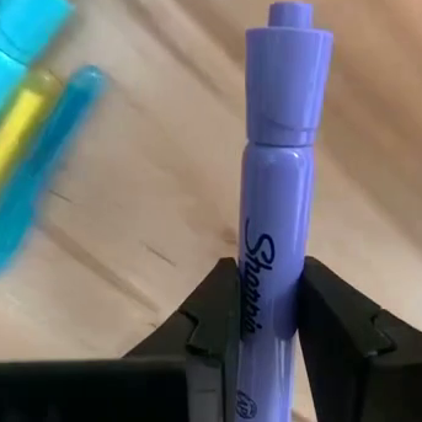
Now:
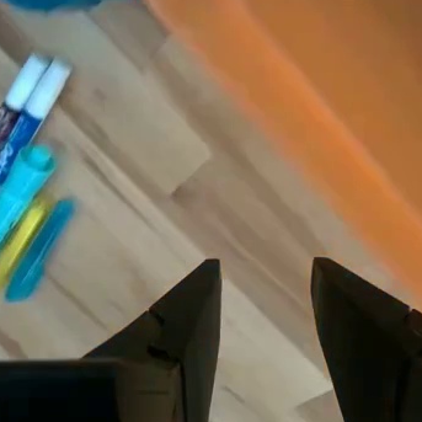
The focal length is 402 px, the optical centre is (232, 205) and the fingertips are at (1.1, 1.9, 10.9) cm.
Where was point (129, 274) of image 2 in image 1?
[189, 197]
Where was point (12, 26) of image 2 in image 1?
out of view
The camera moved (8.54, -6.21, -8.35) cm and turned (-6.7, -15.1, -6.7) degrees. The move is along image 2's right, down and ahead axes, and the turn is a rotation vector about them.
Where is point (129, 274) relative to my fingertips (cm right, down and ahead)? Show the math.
Same point in image 1: (189, 197)
Lens distortion: small
Corrected for the turn = (189, 197) rotated by (6.7, 15.1, 6.7) degrees = (300, 150)
Shift in x = 300 - 129 = 171 px
Pixels from centre = 300 - 232 = 68 px
Depth = (focal length · move right - pixels from centre · move ahead) / shift = (402 · 8.54 - 68 · (-8.35)) / 171 = (3433.08 - (-567.8)) / 171 = 4000.88 / 171 = 23.4 cm
Right of the camera = (x - centre x) · depth / focal length = (129 - 232) · 23.4 / 402 = -6.0 cm
Down from the camera = (y - centre y) · depth / focal length = (274 - 205) · 23.4 / 402 = 4.0 cm
From the fingertips = (right, down, depth) - fingertips = (-6.0, 4.0, 23.4) - (1.1, 1.9, 10.9) = (-7.1, 2.1, 12.5) cm
Between the fingers? no
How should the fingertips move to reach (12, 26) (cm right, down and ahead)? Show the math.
Same point in image 1: out of view, so can't triangulate
Depth ≈ 18.9 cm
Right of the camera ≈ -10.5 cm
Down from the camera ≈ -8.6 cm
From the fingertips = (right, down, depth) - fingertips = (-10.5, -8.6, 18.9) - (1.1, 1.9, 10.9) = (-11.6, -10.5, 8.0) cm
Between the fingers? no
